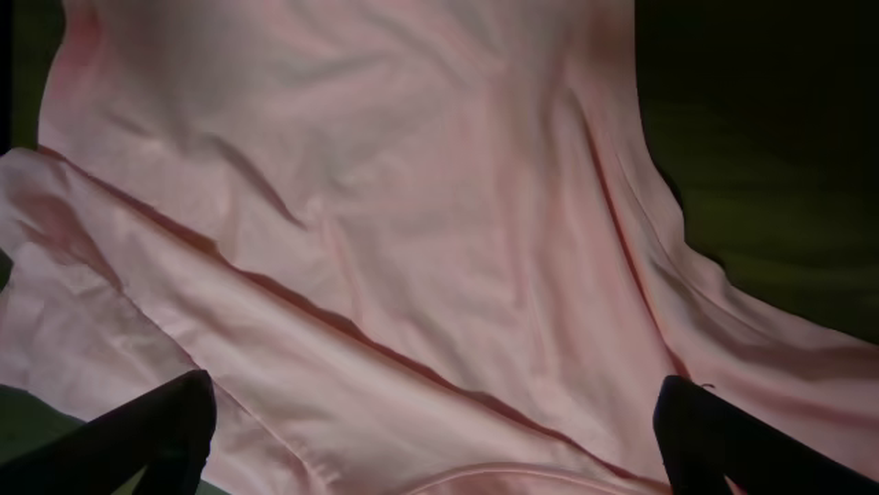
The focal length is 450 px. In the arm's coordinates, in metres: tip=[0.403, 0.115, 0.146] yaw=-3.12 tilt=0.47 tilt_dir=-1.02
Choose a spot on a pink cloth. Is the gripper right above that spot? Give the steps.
Pink cloth: at (346, 213)
Spot straight below the gripper: (506, 302)
Error right in the picture ≈ -0.093 m
Error up in the picture ≈ 0.049 m
Picture right, in the arm's axes = (cos(yaw), sin(yaw)) = (cos(-3.12), sin(-3.12)) = (-1.000, -0.022)
Picture up, in the arm's axes = (-sin(yaw), cos(yaw)) = (0.022, -1.000)
Move = error right × picture right + error up × picture up = -0.093 × (-1.000, -0.022) + 0.049 × (0.022, -1.000) = (0.094, -0.047) m
New position = tip + move = (0.403, 0.115) + (0.094, -0.047) = (0.497, 0.068) m
Length of the move = √(0.094² + (-0.047)²) = 0.105 m
Lined up (within 0.02 m)? 0.105 ≥ 0.02, so no
